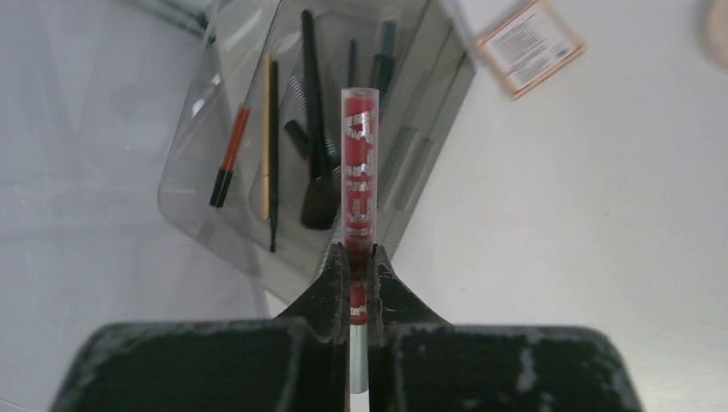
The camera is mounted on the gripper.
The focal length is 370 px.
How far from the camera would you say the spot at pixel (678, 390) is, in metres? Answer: Around 0.300 metres.
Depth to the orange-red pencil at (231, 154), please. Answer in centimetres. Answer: 35.4 centimetres, roughly.
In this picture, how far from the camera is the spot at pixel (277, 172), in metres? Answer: About 0.336 metres.
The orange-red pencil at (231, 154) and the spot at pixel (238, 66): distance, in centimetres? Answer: Around 8.5 centimetres, point to point.
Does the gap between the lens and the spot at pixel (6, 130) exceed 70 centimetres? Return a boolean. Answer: False
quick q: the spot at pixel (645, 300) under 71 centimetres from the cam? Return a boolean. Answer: True
